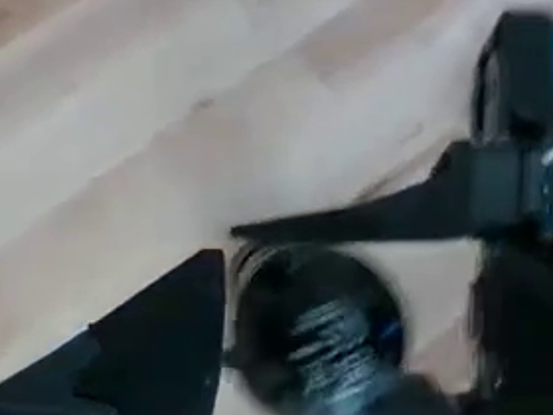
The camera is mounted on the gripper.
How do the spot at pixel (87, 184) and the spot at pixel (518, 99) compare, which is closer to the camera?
The spot at pixel (518, 99).

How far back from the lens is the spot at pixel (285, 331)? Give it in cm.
About 17.3 cm from the camera.

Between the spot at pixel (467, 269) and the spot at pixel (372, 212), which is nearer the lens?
The nearer one is the spot at pixel (372, 212).

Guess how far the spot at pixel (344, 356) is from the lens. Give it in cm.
17.2 cm or so.

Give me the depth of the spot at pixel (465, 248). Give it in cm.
Roughly 35.9 cm from the viewpoint.

